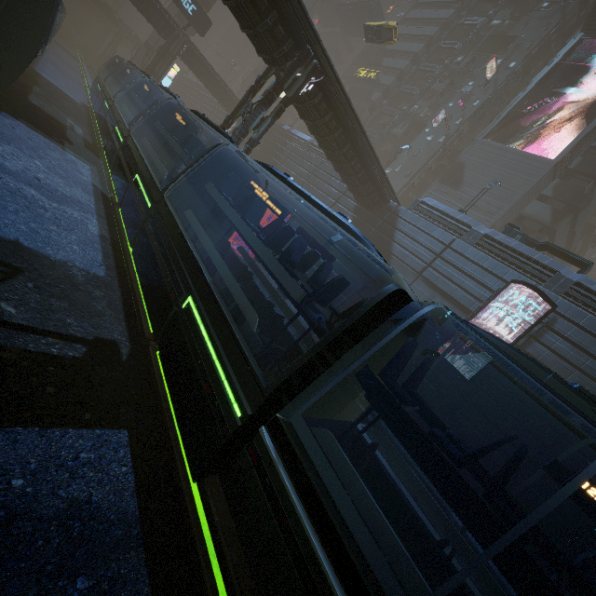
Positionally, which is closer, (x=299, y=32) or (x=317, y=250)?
(x=317, y=250)

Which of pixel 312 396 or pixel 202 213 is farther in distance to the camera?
pixel 202 213

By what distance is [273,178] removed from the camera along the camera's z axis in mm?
8727

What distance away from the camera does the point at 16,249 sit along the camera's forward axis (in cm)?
794

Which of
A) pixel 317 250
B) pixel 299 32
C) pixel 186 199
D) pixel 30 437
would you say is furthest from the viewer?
pixel 299 32

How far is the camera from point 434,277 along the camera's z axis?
2161 centimetres

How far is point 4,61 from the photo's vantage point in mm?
12383

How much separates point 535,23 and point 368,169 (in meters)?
40.0

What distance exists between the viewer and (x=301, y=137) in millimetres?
38062

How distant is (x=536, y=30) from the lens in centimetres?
3856

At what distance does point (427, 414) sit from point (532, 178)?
3661 cm

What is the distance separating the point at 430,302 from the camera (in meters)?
21.3

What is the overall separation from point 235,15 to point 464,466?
68.5ft

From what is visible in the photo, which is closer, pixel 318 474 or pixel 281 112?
pixel 318 474

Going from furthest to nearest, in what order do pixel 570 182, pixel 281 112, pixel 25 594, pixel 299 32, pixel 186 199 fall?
1. pixel 570 182
2. pixel 281 112
3. pixel 299 32
4. pixel 186 199
5. pixel 25 594

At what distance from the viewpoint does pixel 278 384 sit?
15.0 ft

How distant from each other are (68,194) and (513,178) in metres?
39.1

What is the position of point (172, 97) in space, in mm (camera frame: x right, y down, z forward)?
(-7060, -11312, 16797)

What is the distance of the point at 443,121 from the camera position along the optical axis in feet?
136

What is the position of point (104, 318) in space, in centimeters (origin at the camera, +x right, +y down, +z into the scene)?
(-543, 56, 838)

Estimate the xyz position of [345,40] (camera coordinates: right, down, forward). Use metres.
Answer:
(9.27, -50.74, 58.72)

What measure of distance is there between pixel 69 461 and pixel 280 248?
566cm

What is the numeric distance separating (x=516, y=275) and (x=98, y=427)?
22268 mm
